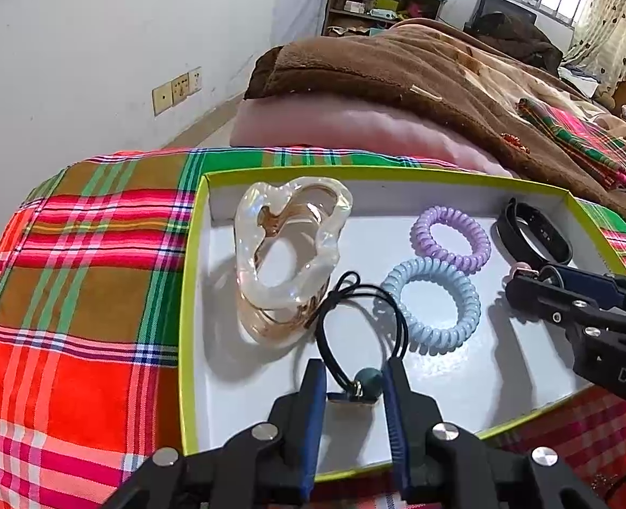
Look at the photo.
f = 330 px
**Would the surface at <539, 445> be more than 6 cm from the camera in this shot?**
yes

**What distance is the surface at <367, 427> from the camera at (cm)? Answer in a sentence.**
From where the picture was taken, the surface at <367, 427> is about 12.1 cm away.

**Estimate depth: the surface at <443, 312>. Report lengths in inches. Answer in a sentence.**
Along the camera's viewing axis, the surface at <443, 312> is 6.3 in out.

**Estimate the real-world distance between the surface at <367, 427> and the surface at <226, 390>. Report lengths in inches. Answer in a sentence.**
Taking depth into account, the surface at <367, 427> and the surface at <226, 390> are 2.4 in apart.

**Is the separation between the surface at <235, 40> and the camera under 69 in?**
yes

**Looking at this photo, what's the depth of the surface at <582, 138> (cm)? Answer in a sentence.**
From where the picture was taken, the surface at <582, 138> is about 52.2 cm away.

